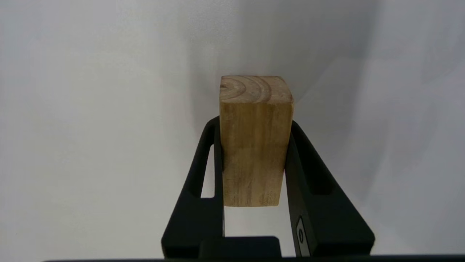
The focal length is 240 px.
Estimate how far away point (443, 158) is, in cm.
13.4
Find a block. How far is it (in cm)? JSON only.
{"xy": [254, 142], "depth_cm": 10.4}
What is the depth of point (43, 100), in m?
0.141
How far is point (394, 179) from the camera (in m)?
0.146
